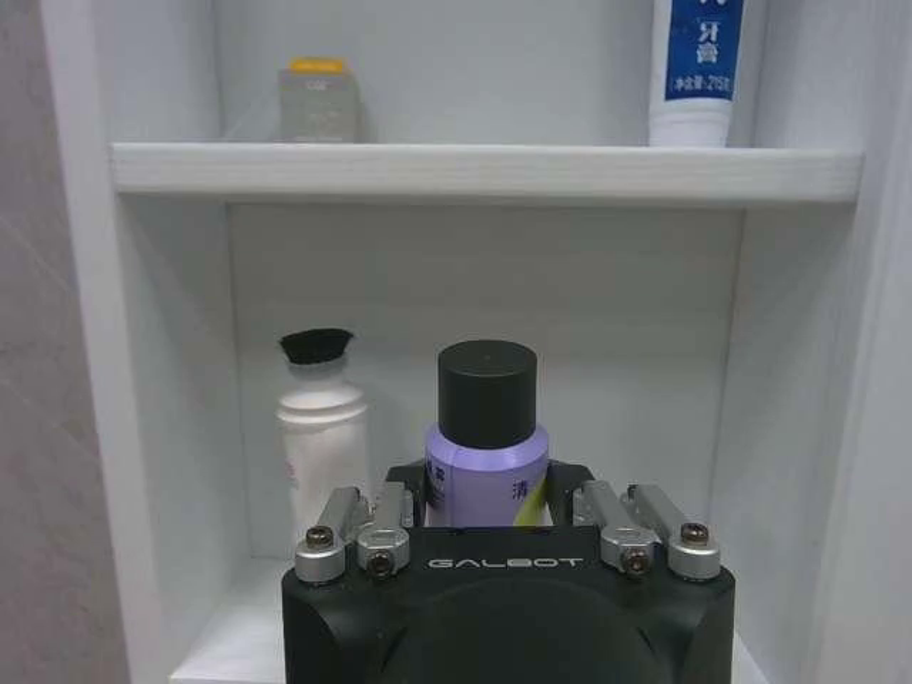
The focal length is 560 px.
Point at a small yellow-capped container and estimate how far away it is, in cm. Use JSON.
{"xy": [315, 100], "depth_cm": 24.8}
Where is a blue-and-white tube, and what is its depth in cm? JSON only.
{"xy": [697, 64], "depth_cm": 22.5}
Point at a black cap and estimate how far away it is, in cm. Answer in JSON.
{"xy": [317, 346], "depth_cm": 23.7}
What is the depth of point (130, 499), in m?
0.222
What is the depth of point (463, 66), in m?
0.259
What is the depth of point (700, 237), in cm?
27.8
